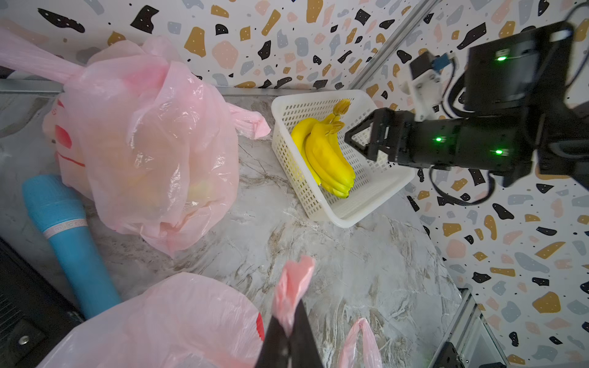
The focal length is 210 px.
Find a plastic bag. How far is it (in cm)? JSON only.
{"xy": [140, 124], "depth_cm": 19.7}
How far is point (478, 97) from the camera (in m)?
0.199
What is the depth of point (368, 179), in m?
0.588
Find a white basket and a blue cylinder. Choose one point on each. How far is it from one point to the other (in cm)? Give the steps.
White basket: at (381, 178), depth ~ 56.9 cm
Blue cylinder: at (52, 201), depth ~ 23.7 cm
Difference across the image ~ 52.6 cm
Depth difference = 56.9 - 23.7 = 33.2 cm
Total distance = sqrt(difference across the image**2 + depth difference**2) = sqrt(52.6**2 + 33.2**2) = 62.2 cm
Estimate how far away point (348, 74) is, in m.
0.690
